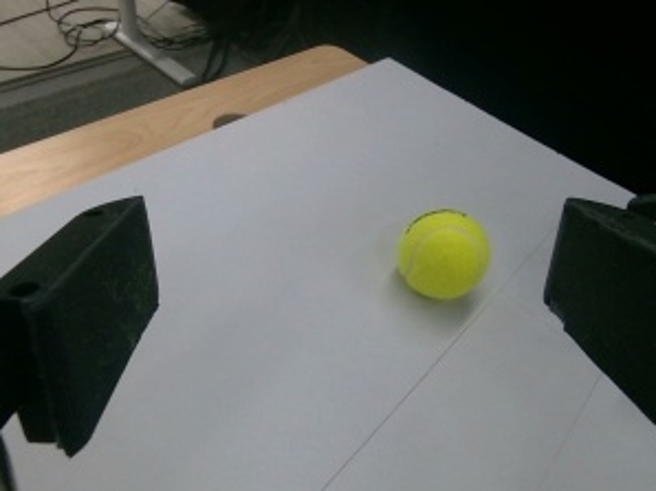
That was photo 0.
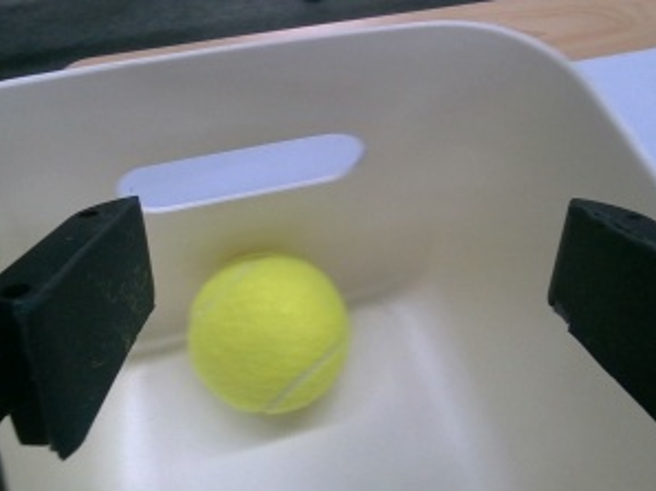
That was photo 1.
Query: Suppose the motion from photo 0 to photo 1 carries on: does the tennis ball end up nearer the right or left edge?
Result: left
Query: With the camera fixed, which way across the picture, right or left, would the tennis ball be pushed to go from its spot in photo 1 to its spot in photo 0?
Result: right
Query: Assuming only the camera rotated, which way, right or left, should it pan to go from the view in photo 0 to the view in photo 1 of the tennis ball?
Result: right
